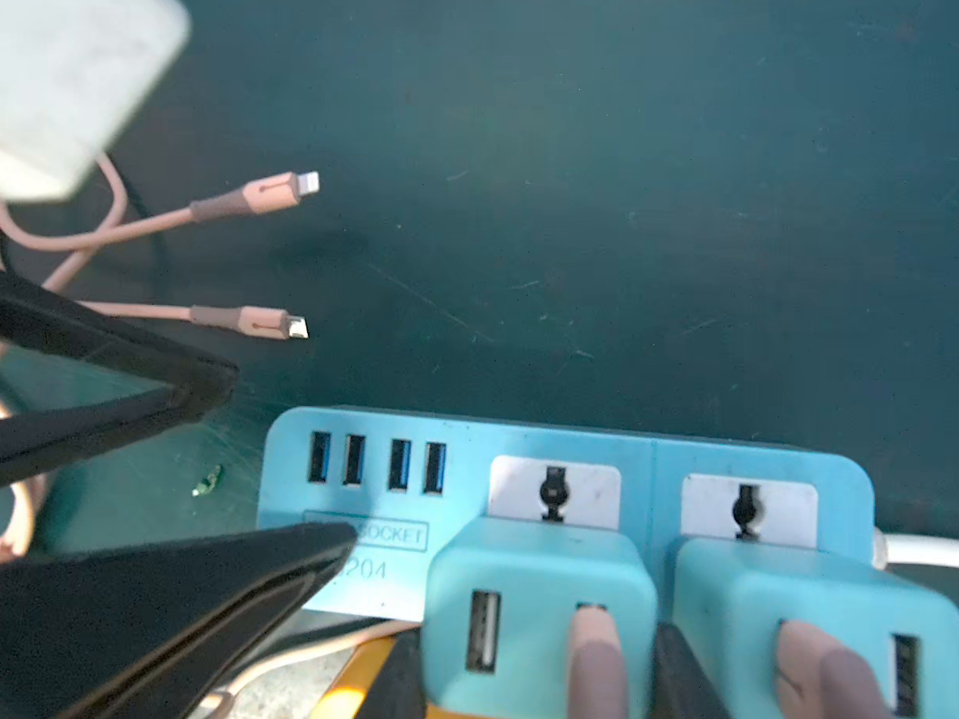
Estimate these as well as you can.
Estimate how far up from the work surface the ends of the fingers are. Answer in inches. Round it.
3 inches

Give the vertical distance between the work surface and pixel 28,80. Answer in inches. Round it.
5 inches

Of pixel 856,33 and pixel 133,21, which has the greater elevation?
pixel 133,21

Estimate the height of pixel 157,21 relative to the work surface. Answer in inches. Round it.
5 inches

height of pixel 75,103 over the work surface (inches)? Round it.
5 inches

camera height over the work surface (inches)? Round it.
7 inches

